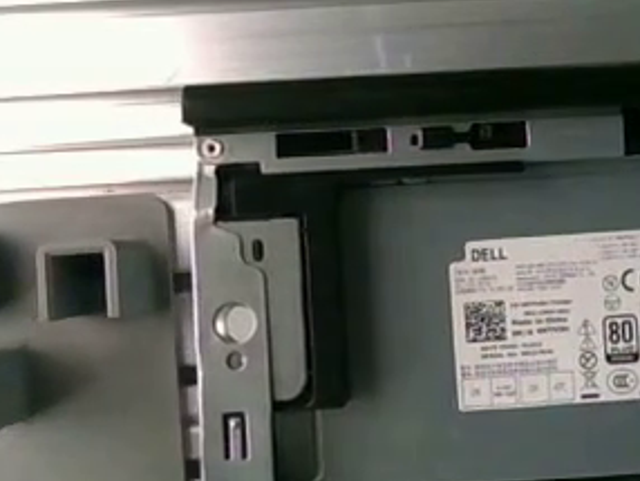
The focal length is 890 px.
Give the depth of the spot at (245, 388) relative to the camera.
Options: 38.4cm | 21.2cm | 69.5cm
21.2cm
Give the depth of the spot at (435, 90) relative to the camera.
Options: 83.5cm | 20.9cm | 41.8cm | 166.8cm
20.9cm
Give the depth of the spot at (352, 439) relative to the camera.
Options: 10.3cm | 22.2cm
22.2cm
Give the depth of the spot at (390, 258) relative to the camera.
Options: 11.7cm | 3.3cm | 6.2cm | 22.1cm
22.1cm
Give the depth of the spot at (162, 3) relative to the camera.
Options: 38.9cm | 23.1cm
38.9cm
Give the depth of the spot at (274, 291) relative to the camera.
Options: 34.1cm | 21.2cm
21.2cm
